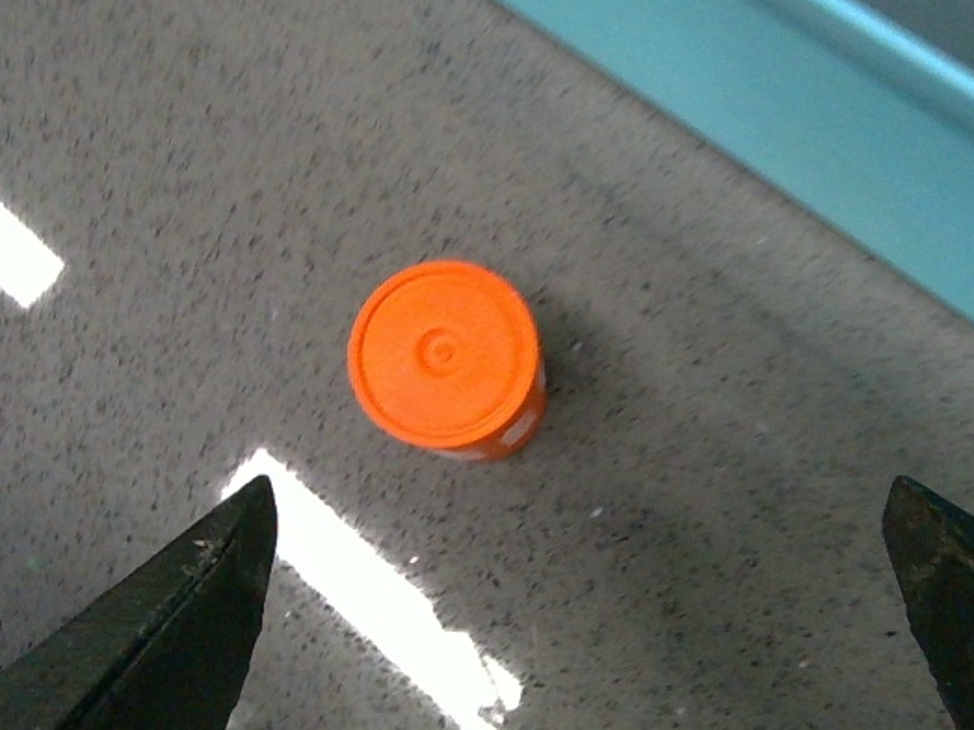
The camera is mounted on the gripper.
(1) side-to-side offset of the orange cylinder from fingertips
Use mm. Use a full sentence.
Solution: To line the gripper up with the orange cylinder, it needs to move 21 mm left.
(2) Please estimate how far the orange cylinder lies ahead of the gripper tips along its pointing axis. Use mm. Use a full sentence.
Solution: Measured along the approach axis, the fingertips are short of the orange cylinder by 73 mm.
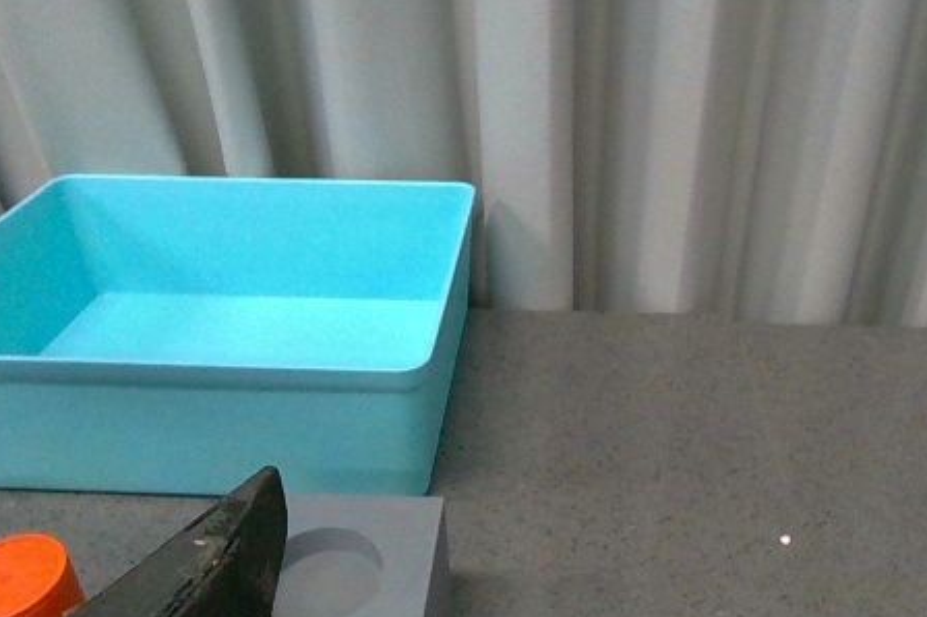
(3) side-to-side offset of the orange cylinder from fingertips
Use mm. Use a full sentence.
Solution: To line the gripper up with the orange cylinder, it needs to move 216 mm left.
(4) Please estimate how far the orange cylinder lies ahead of the gripper tips along its pointing axis. Use mm. Use a full sentence.
Solution: Measured along the approach axis, the fingertips are short of the orange cylinder by 144 mm.
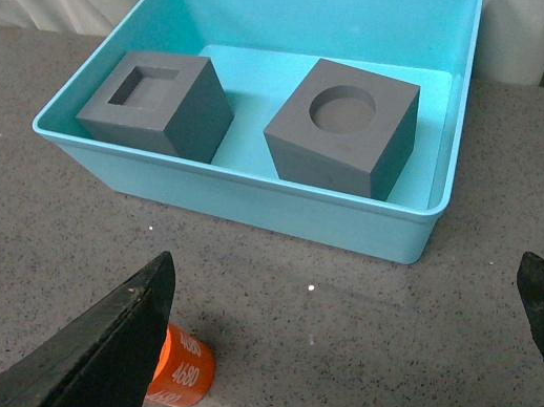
(5) side-to-side offset of the box @ 265,23 from fingertips
Use mm. Use a full sentence.
Solution: To line the gripper up with the box @ 265,23, it needs to move 53 mm left.
(6) Please estimate how far the orange cylinder lies ahead of the gripper tips along its pointing axis. Use mm. Use a full sentence.
Solution: Measured along the approach axis, the fingertips are short of the orange cylinder by 83 mm.
